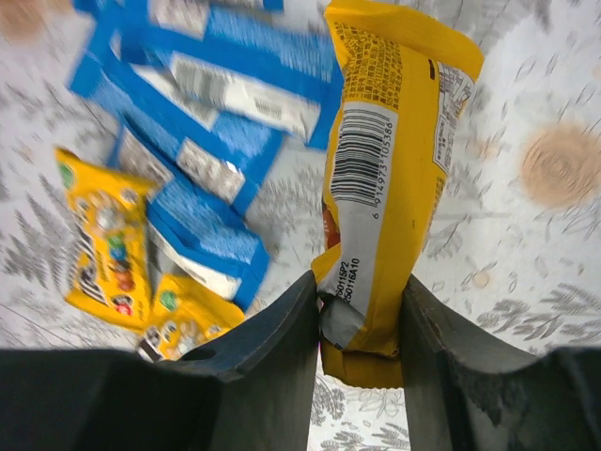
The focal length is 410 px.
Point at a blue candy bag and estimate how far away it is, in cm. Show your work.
Location: (200, 234)
Edge pixels: (158, 247), (205, 190)
Apparent span = sqrt((205 - 158)^2 + (247 - 190)^2) = 74 px
Physical span: about 4.9 cm
Depth = focal length * physical span / apparent span = 410 * 4.9 / 74 = 27.1 cm
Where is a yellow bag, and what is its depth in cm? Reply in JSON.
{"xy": [106, 193], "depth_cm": 23.3}
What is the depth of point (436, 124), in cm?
14.2
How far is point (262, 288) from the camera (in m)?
0.271
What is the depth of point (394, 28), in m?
0.140
